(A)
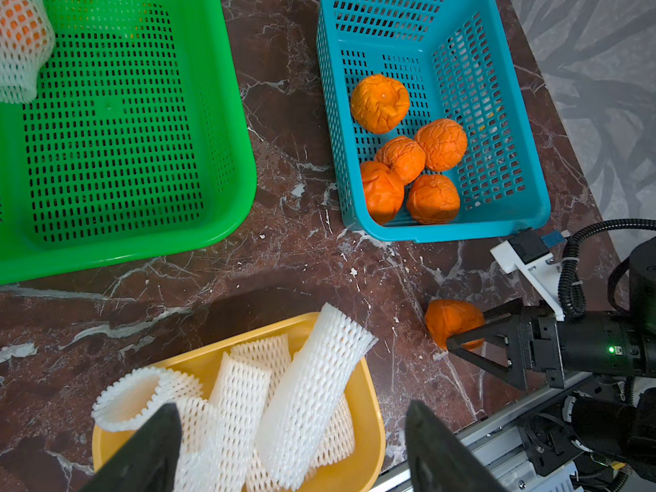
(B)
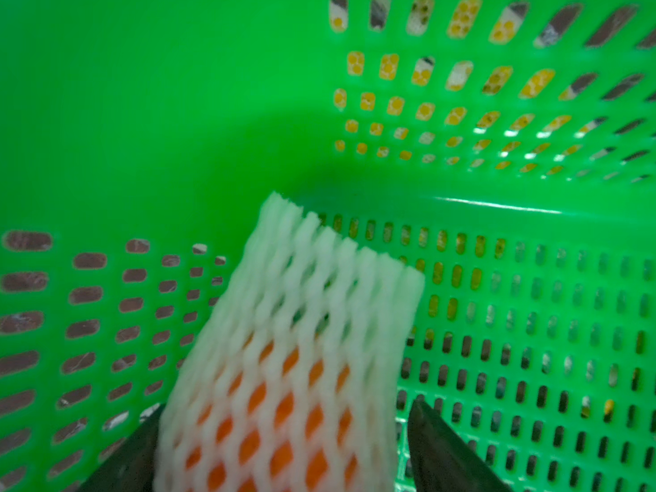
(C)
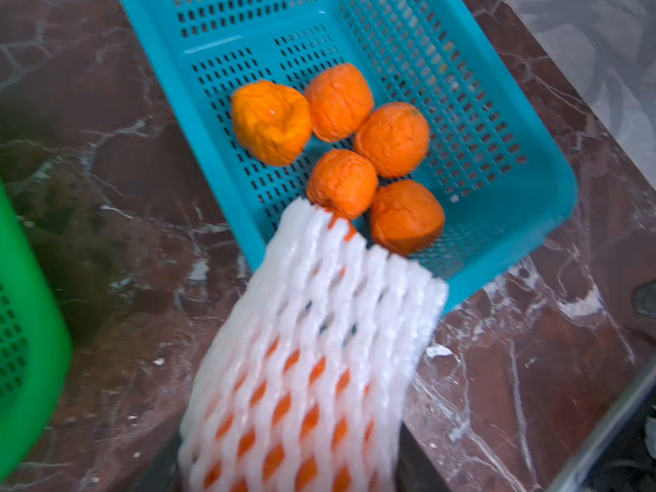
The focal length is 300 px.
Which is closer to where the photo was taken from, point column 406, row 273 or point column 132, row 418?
Point column 406, row 273 is in front.

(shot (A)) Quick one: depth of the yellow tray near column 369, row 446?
About 30.6 cm.

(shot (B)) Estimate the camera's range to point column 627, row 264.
Somewhere near 11.6 cm.

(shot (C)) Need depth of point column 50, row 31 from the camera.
Approximately 27.3 cm.

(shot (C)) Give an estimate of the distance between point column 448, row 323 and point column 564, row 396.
Estimated: 14.1 cm.

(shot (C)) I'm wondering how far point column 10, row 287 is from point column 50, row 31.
Approximately 28.4 cm.

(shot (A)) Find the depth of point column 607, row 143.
Around 65.1 cm.

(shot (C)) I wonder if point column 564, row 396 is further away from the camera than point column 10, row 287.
Yep

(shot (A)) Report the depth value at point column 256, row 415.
The camera is 27.0 cm from point column 256, row 415.

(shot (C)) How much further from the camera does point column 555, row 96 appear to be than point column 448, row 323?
By about 13.8 cm.

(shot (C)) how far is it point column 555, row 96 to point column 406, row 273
Straight line: 52.5 cm.

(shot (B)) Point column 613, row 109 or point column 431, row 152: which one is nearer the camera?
It's point column 613, row 109.

